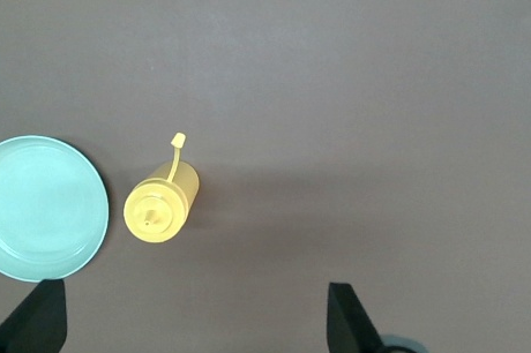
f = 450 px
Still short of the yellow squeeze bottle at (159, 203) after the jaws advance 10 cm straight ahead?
yes
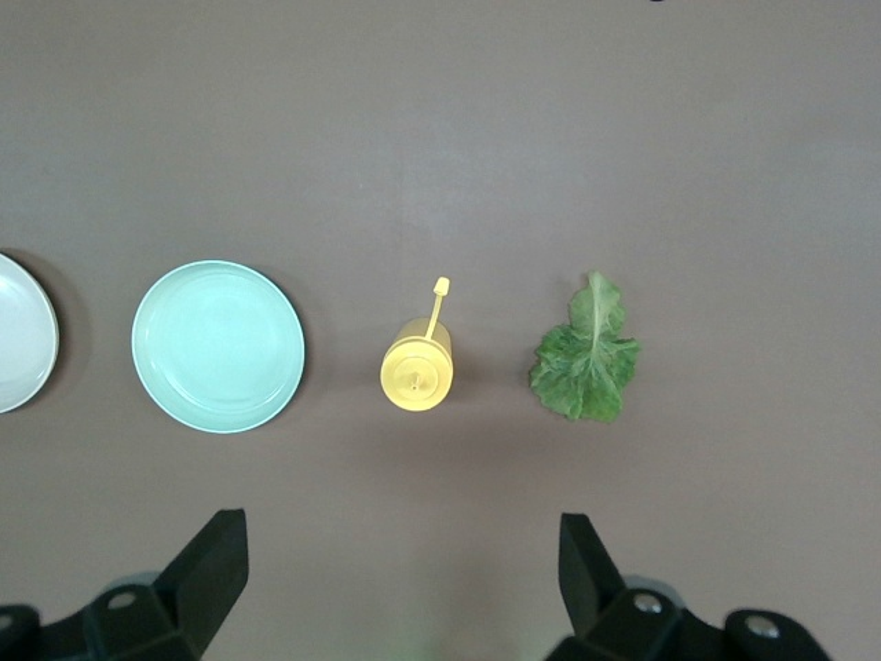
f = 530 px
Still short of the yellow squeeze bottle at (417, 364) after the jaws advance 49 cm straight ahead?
no
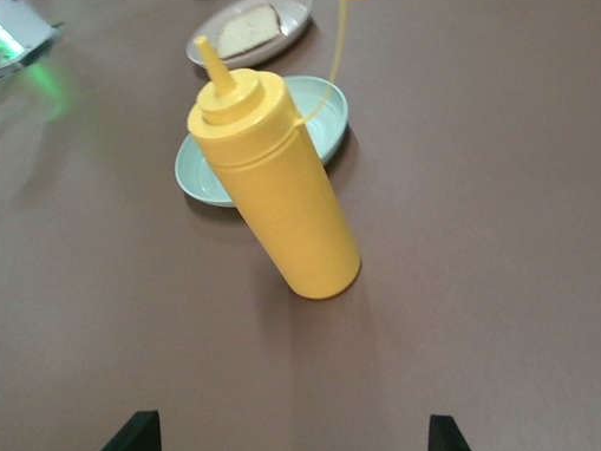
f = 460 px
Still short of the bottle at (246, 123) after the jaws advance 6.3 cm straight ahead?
yes
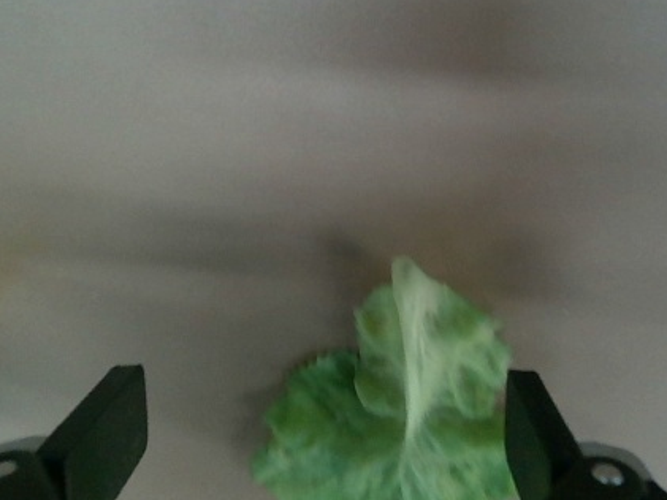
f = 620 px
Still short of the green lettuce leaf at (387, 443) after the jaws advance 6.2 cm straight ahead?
yes
